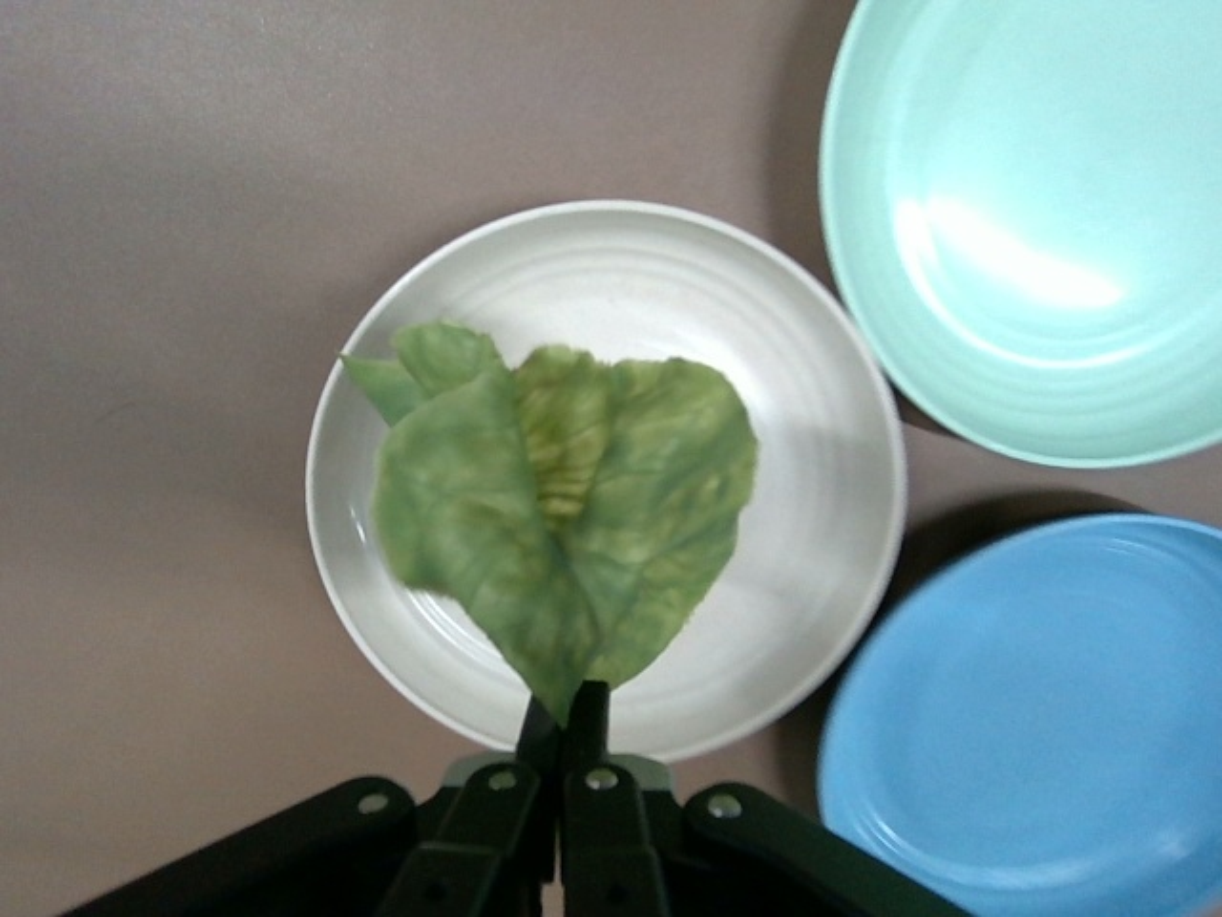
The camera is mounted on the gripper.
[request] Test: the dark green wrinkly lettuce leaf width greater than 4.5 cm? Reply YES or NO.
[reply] YES
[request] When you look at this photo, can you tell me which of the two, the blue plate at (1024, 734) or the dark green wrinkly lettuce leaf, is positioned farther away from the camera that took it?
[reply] the blue plate
